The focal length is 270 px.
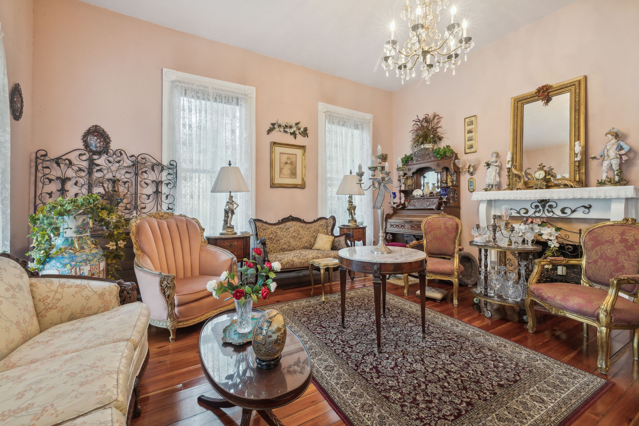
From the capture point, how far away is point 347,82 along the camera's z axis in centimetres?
527

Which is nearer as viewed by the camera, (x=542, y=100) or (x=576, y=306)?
(x=576, y=306)

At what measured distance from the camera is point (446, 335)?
95.5 inches

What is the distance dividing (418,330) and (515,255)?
235 centimetres

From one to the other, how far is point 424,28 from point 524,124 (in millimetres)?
2374

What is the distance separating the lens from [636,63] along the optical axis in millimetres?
2918

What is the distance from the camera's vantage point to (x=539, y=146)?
12.1 feet

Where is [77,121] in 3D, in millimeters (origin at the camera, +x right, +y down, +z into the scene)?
(-2843, -1078, 3203)

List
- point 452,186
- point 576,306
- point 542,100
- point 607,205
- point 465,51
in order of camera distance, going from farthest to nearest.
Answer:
point 452,186 > point 542,100 > point 607,205 > point 465,51 > point 576,306

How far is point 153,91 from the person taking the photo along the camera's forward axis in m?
3.62

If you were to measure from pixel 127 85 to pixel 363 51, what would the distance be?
3.38 m

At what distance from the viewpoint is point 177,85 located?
3758 millimetres

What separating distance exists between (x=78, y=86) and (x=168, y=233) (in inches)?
81.6

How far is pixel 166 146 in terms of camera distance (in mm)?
3670

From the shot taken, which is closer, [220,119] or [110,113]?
[110,113]

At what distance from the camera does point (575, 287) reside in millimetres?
2311

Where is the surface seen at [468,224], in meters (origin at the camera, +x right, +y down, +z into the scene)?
(2.48, 0.19, 4.55)

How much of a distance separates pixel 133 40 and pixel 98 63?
538 mm

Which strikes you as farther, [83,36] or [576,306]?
[83,36]

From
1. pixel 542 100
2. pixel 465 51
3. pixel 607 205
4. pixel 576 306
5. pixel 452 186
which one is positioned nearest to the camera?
pixel 576 306

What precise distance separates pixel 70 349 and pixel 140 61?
361 cm

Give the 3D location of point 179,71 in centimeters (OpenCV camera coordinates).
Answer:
(-195, -197, 379)

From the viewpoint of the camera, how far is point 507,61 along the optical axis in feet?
13.2
